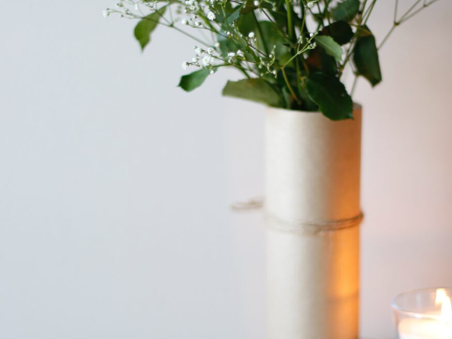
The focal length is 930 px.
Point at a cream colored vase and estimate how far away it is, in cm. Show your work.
Location: (312, 225)
Opposite edges: (312, 113), (313, 338)
Apparent size = √((313 - 312)² + (338 - 113)²) = 225 px
Physical size ≈ 19.0 cm
Distance = focal length × physical size / apparent size = 930 × 19.0 / 225 = 78.5 cm
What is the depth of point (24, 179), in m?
0.919
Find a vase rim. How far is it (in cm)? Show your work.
Location: (269, 107)
Opposite edges: (267, 108), (361, 107)
Apparent size = √((361 - 267)² + (108 - 107)²) = 94 px
Physical size ≈ 8.0 cm
Distance = focal length × physical size / apparent size = 930 × 8.0 / 94 = 79.1 cm
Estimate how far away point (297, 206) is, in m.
0.779
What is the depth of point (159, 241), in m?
0.956
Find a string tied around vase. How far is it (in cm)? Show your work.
Location: (298, 222)
Opposite edges: (230, 208), (359, 224)
Apparent size = √((359 - 230)² + (224 - 208)²) = 130 px
Physical size ≈ 11.0 cm
Distance = focal length × physical size / apparent size = 930 × 11.0 / 130 = 78.7 cm
